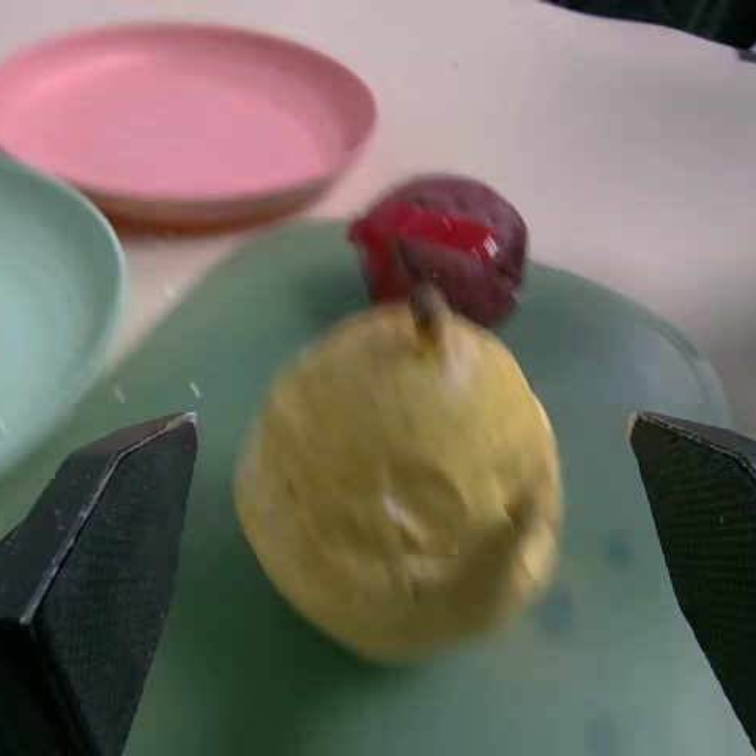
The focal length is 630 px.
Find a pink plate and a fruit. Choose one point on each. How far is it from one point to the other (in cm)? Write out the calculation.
Pink plate: at (265, 133), depth: about 34.5 cm
Fruit: at (397, 476), depth: about 10.6 cm
Offset across the image: about 16.6 cm
Depth offset = 34.5 - 10.6 = 23.9 cm
Distance = sqrt(offset across the image^2 + depth offset^2) = sqrt(16.6^2 + 23.9^2) = 29.1 cm
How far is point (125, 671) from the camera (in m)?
0.070
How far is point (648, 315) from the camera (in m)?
0.266
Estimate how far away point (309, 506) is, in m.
0.117
